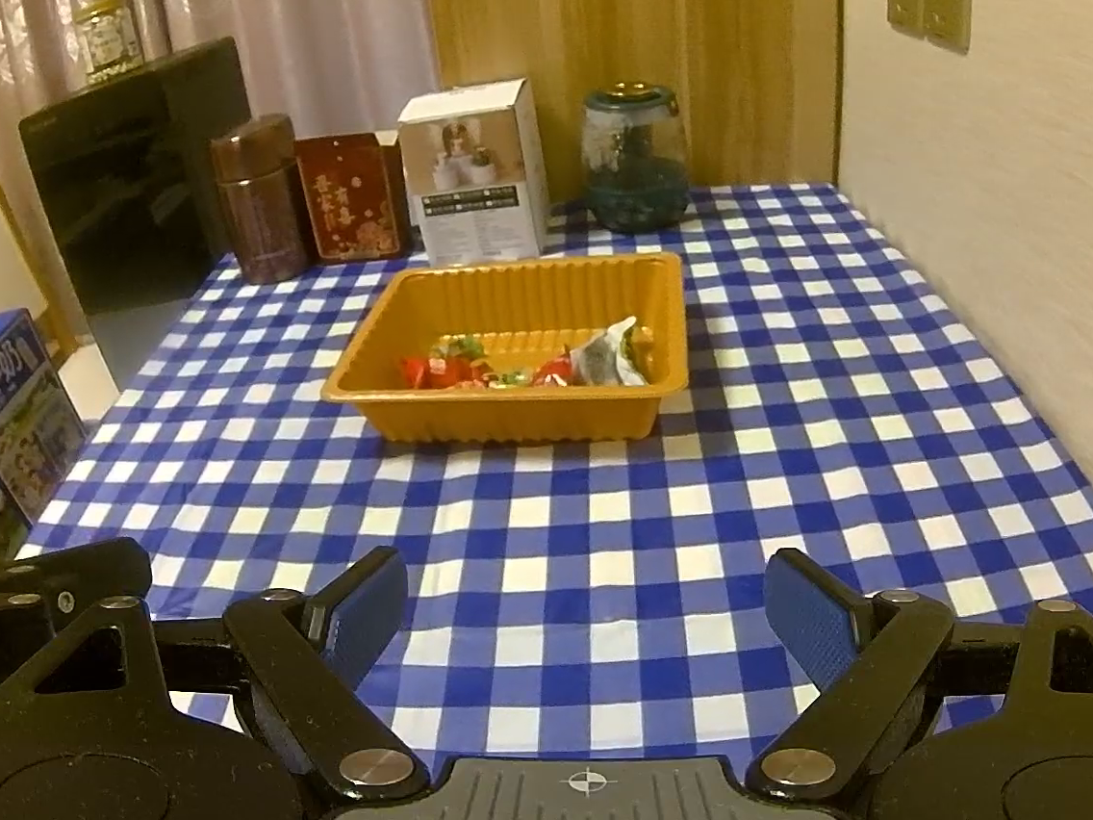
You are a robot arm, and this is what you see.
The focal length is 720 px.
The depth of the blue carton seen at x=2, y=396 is 81.5 cm.
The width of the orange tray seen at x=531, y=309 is 27.1 cm.
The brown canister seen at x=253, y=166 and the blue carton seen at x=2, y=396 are 55.7 cm apart.
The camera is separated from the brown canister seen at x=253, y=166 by 75.6 cm.
